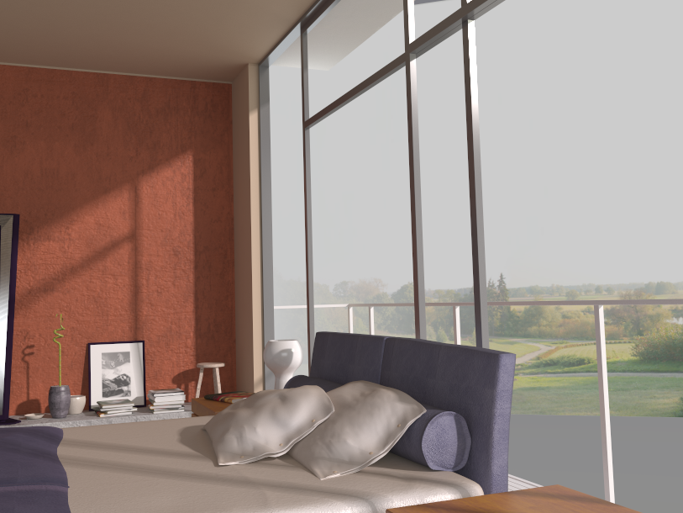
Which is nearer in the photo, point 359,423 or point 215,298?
point 359,423

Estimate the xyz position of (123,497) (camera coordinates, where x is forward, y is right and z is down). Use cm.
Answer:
(216, -63, 69)

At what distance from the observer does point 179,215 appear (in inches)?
260

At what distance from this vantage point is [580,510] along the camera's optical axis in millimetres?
1943

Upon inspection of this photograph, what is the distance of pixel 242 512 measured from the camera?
199 centimetres

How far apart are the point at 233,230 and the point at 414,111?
3307mm

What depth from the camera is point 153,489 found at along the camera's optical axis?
2254 mm

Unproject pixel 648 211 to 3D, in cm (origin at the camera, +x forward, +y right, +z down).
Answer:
(2112, 869, -127)

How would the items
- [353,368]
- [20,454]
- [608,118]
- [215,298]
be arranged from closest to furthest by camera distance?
1. [20,454]
2. [353,368]
3. [215,298]
4. [608,118]

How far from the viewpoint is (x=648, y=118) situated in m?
21.2

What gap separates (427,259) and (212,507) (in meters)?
21.1

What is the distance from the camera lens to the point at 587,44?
2181cm

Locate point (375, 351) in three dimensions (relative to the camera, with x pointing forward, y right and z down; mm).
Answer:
(3209, 147, 408)

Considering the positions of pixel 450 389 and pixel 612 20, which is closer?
pixel 450 389

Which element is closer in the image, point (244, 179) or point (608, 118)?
point (244, 179)

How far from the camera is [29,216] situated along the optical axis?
20.1 feet

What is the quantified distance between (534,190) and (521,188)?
0.39m

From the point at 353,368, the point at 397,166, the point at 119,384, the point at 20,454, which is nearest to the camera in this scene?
the point at 20,454

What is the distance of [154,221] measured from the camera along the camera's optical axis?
6.50 meters

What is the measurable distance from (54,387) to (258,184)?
227 cm

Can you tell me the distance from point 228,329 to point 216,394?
7.76 ft

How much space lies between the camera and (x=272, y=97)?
2470 cm

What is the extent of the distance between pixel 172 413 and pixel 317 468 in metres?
3.75
